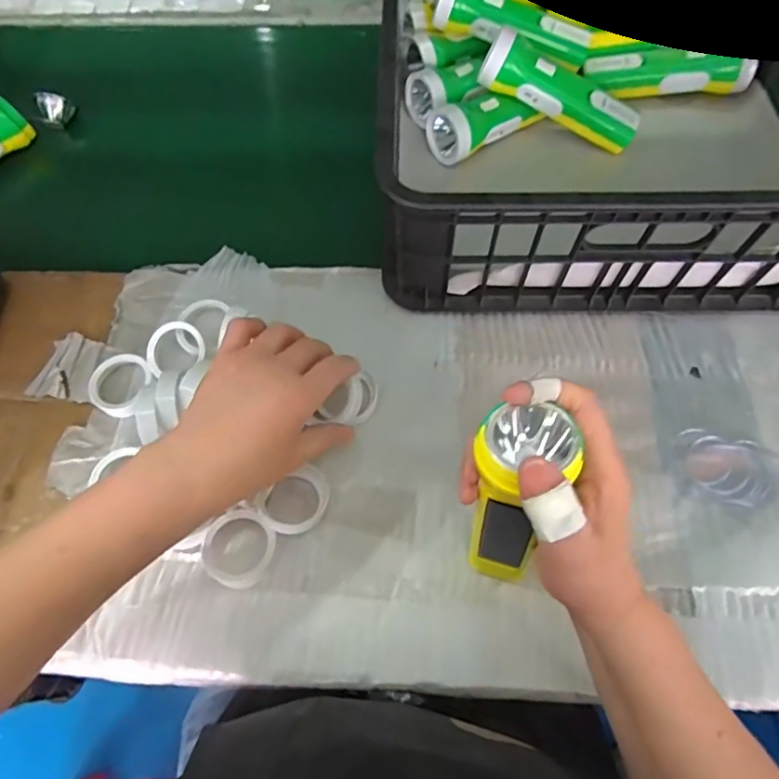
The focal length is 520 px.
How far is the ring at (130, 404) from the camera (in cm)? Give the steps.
Edge pixels: (137, 354), (105, 413)
Real size ≈ 5.7 cm
Apparent size = √((137 - 105)² + (413 - 354)²) = 67 px
Depth = focal length × real size / apparent size = 520 × 5.7 / 67 = 44.2 cm
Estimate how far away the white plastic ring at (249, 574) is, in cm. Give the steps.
Edge pixels: (240, 507), (239, 589)
Real size ≈ 6.0 cm
Apparent size = √((240 - 239)² + (589 - 507)²) = 82 px
Depth = focal length × real size / apparent size = 520 × 6.0 / 82 = 38.0 cm
